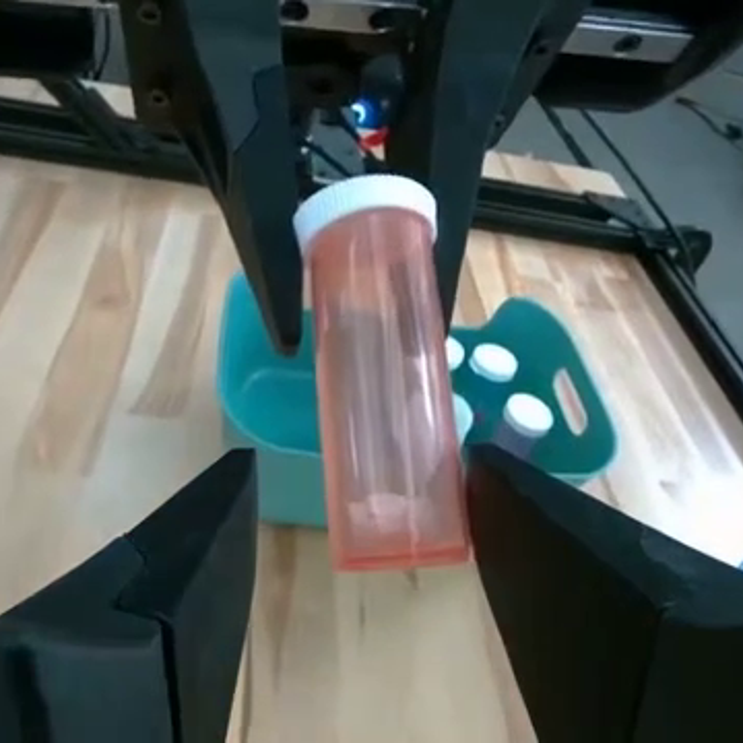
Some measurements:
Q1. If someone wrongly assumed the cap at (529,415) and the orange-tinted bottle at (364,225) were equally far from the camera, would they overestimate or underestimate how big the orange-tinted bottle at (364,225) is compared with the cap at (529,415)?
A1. overestimate

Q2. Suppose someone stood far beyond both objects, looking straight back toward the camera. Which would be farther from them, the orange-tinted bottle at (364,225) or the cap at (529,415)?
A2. the orange-tinted bottle

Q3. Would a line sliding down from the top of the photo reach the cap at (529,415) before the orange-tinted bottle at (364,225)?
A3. no

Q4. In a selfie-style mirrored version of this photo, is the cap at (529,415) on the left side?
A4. yes

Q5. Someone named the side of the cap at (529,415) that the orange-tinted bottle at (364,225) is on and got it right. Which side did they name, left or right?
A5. left

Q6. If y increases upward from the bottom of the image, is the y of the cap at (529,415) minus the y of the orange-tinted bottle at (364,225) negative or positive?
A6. negative

